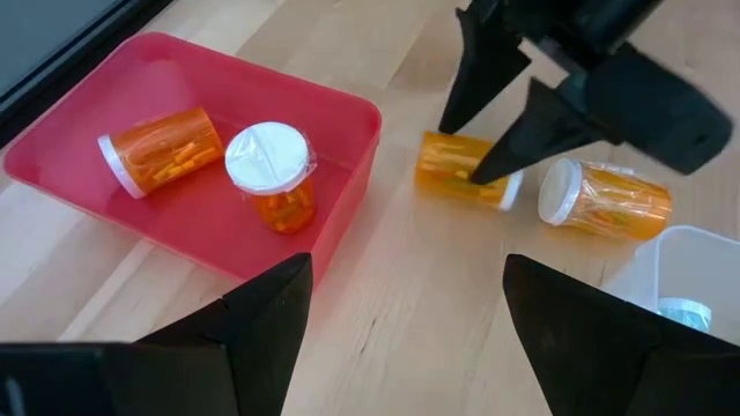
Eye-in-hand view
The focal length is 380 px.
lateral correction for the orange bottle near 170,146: left
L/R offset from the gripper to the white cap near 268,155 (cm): left 7
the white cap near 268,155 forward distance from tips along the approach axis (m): 0.11
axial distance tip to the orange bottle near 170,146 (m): 0.15
